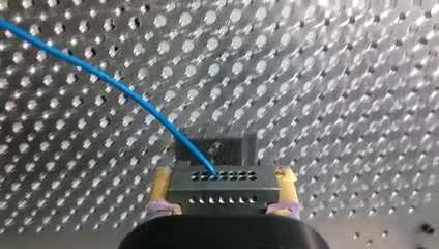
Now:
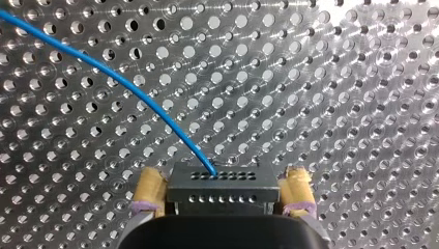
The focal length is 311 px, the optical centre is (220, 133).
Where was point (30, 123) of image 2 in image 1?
[39, 95]
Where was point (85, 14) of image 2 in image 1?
out of view
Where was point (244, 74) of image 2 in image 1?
[238, 42]
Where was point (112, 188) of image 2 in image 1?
[117, 154]
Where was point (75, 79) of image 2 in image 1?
[78, 51]
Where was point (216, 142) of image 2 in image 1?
[213, 109]
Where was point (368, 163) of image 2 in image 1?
[359, 127]
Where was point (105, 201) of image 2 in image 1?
[111, 167]
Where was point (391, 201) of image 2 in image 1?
[382, 164]
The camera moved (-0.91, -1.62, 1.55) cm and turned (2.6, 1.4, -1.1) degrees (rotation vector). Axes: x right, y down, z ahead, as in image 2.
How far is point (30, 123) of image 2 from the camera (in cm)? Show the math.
Same point in image 1: (39, 95)
Lens distortion: small
Without the rotation = (39, 95) rotated by (-2.6, -1.4, 1.1) degrees = (30, 105)
Shift in y = 105 − 123 = -18 px
Pixels from centre = 105 − 133 = -28 px
Depth = (focal length × move down − pixels from centre × move ahead) ÷ shift = (311 × (-1.62) − (-28) × 1.55) ÷ (-18) = (-503.82 − (-43.4)) ÷ (-18) = -460.42 ÷ (-18) = 25.6 cm
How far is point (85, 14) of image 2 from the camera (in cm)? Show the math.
Same point in image 1: out of view, so can't triangulate
Depth ≈ 22.8 cm
